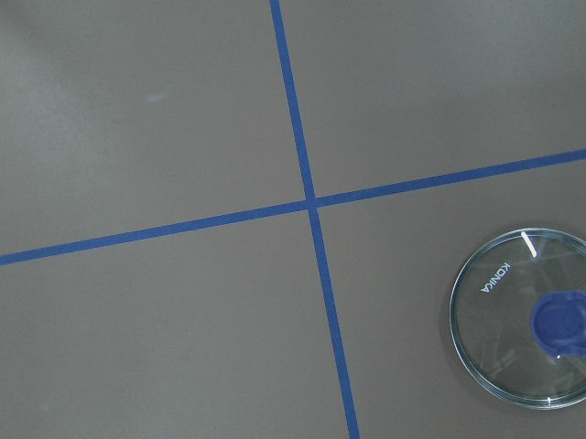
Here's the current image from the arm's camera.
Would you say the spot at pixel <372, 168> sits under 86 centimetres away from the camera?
yep
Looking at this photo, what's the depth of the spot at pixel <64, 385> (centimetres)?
Maybe 44.3 centimetres.
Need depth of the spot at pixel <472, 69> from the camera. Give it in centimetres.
Close to 45.0 centimetres.
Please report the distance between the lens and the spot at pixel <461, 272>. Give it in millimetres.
The camera is 423 millimetres from the spot at pixel <461, 272>.
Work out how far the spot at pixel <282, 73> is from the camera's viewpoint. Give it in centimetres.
46.0 centimetres, roughly.
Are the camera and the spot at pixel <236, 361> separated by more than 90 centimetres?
nope
